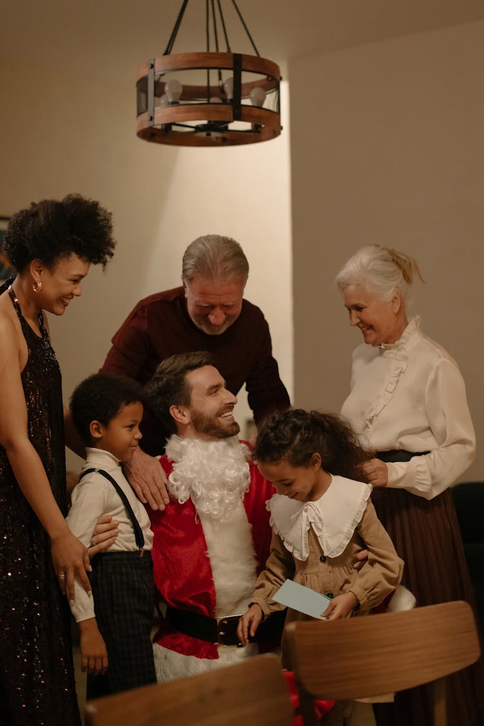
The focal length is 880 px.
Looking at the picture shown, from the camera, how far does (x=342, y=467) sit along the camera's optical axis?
2635 millimetres

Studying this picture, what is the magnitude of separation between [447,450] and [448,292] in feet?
7.45

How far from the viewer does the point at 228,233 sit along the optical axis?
22.7ft

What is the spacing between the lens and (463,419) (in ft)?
9.23

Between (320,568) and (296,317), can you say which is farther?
(296,317)

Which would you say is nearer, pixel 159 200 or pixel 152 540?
pixel 152 540

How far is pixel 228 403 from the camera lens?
275 centimetres

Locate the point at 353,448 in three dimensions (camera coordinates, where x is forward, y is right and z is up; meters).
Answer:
(2.65, 0.33, -0.26)

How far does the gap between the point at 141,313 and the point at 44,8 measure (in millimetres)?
2300

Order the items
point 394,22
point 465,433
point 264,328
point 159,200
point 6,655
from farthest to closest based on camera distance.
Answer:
1. point 159,200
2. point 394,22
3. point 264,328
4. point 465,433
5. point 6,655

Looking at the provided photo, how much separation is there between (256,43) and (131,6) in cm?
89

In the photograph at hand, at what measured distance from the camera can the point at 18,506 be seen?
89.0 inches

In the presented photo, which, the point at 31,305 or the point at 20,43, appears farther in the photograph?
the point at 20,43

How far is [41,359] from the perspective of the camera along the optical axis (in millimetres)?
2361

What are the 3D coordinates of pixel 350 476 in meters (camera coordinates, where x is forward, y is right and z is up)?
(2.65, 0.32, -0.34)

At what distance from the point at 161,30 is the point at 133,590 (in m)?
3.62

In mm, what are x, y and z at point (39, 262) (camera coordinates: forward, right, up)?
(2297, -528, 260)

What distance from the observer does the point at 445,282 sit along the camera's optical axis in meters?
4.93

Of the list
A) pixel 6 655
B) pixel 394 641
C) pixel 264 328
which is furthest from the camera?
pixel 264 328

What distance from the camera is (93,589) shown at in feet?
8.03

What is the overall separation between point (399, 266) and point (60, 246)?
1.20 meters

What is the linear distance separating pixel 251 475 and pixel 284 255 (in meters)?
4.31

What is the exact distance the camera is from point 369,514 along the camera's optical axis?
249 centimetres
